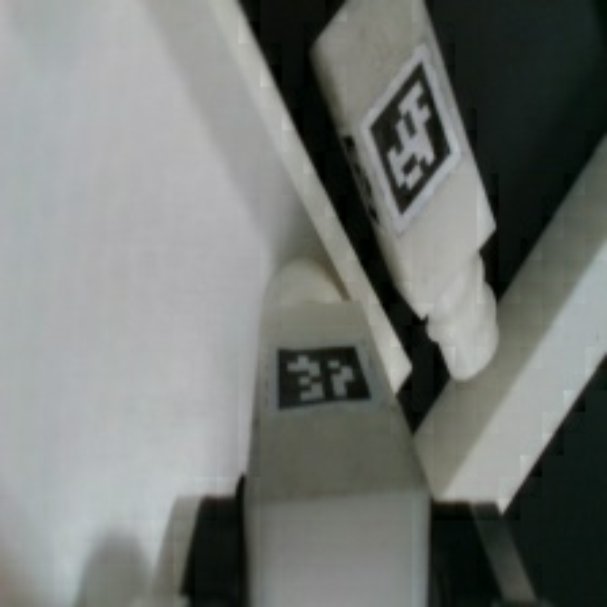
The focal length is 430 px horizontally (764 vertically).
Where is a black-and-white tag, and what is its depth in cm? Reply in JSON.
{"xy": [410, 139], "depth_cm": 13.8}
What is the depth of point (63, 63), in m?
0.146
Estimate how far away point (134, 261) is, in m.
0.158
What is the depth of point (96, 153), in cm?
15.1
